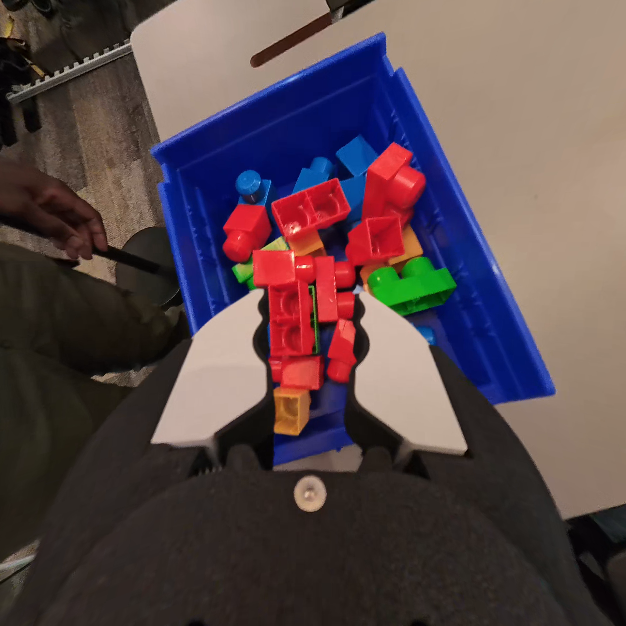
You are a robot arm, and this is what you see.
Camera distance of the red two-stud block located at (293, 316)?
From the lens, the red two-stud block located at (293, 316) is about 225 millimetres away.

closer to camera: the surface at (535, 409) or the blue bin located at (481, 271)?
When the surface at (535, 409) and the blue bin located at (481, 271) are compared by distance to the camera, the closer is the blue bin located at (481, 271).

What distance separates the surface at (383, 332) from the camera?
From the viewpoint of this photo, the surface at (383, 332) is 98 millimetres away.

